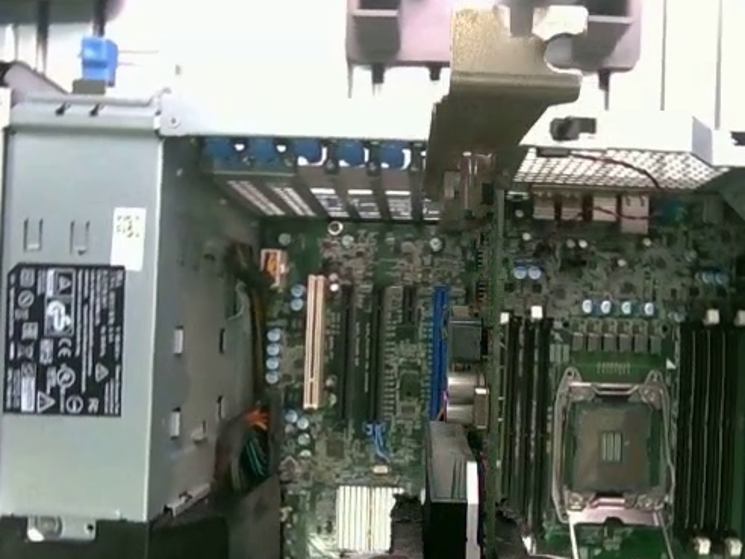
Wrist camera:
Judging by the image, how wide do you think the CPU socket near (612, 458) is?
It's about 77 millimeters across.
